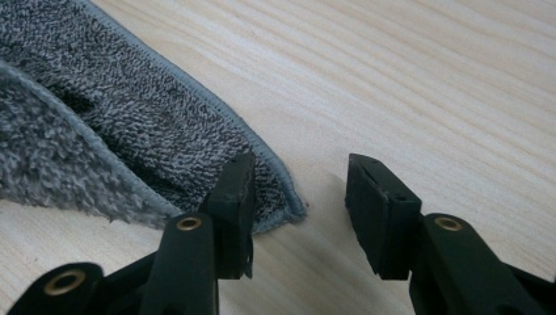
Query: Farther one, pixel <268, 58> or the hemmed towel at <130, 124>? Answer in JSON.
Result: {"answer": "pixel <268, 58>"}
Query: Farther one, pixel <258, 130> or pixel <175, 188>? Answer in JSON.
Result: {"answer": "pixel <258, 130>"}
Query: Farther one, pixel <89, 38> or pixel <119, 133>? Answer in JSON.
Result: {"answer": "pixel <89, 38>"}
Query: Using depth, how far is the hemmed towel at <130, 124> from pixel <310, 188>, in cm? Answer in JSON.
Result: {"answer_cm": 7.2}
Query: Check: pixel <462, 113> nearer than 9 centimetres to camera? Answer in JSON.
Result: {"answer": false}
